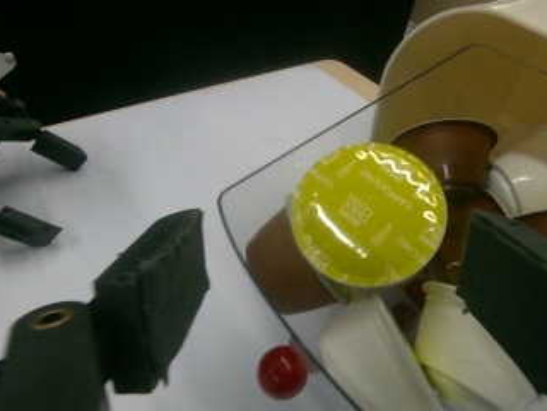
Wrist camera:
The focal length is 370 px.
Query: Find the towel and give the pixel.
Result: This photo doesn't show any towel.
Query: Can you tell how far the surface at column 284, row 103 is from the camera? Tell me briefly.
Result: Estimated at 467 millimetres.
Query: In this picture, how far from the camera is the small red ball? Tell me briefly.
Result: 121 millimetres, roughly.
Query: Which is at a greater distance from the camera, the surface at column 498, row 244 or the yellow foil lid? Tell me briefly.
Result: The yellow foil lid is the farther one.
